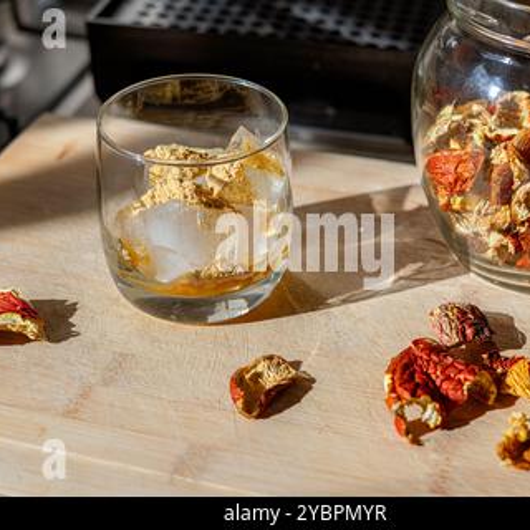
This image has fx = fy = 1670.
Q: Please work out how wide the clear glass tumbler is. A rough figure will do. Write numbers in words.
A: eighty millimetres
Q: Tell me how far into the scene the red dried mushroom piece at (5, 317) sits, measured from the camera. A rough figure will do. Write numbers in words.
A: six hundred eighty-eight millimetres
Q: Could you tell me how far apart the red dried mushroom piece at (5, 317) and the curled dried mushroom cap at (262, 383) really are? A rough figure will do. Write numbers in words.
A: one hundred eleven millimetres
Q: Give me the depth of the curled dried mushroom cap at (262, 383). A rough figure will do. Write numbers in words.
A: six hundred sixty-seven millimetres
